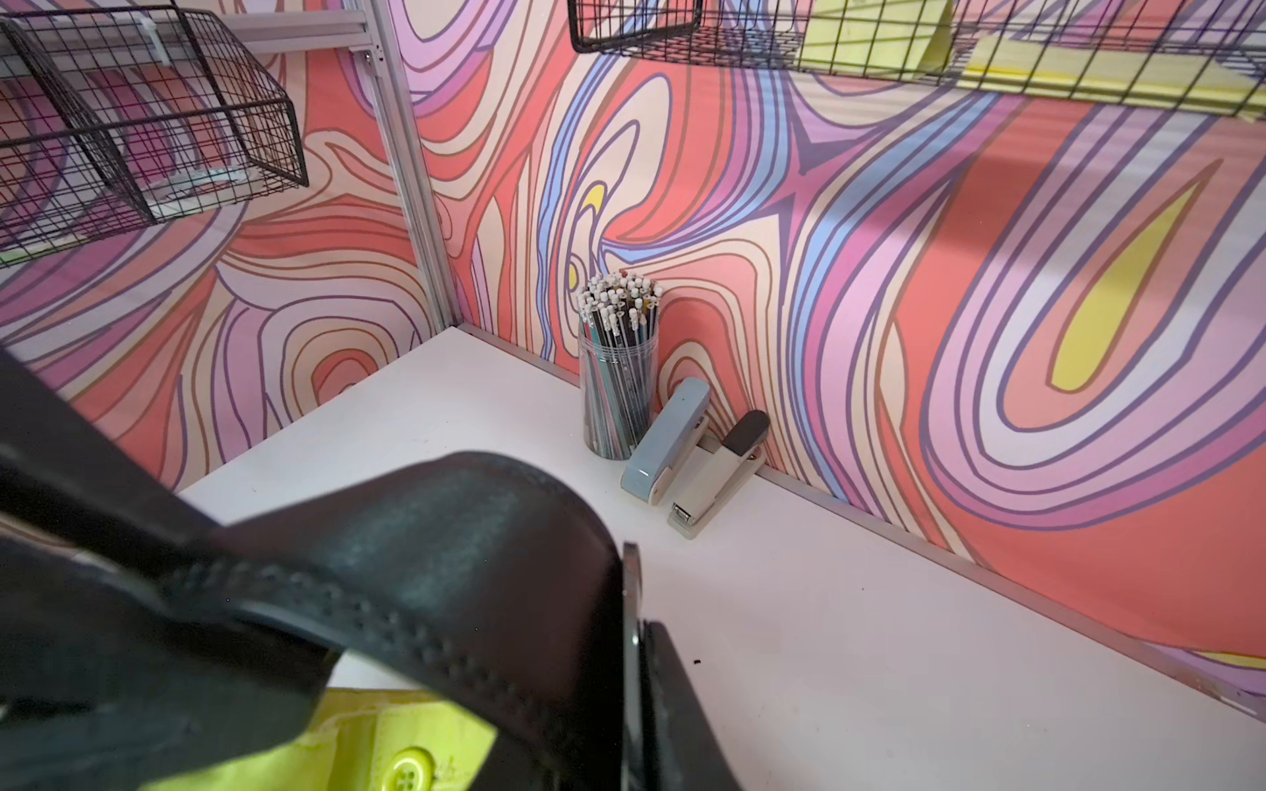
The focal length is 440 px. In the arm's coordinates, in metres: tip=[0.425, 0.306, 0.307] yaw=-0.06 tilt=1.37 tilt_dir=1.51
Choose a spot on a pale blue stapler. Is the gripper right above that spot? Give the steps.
Pale blue stapler: at (657, 459)
Spot straight below the gripper: (614, 646)
Offset right in the picture: about 0.046 m
Offset up in the picture: about 0.283 m
Picture right, in the arm's axes = (cos(yaw), sin(yaw)) = (cos(-0.06), sin(-0.06)) = (0.998, -0.060)
Picture up, in the arm's axes = (-sin(yaw), cos(yaw)) = (0.060, 0.998)
Move = offset right * picture right + offset up * picture up = 0.046 * (0.998, -0.060) + 0.283 * (0.060, 0.998) = (0.063, 0.280) m
New position = tip + move = (0.425, 0.306) + (0.063, 0.280) = (0.488, 0.586) m
Distance to move = sqrt(0.063^2 + 0.280^2) = 0.287 m
Lined up (within 0.02 m)? 0.287 >= 0.02, so no
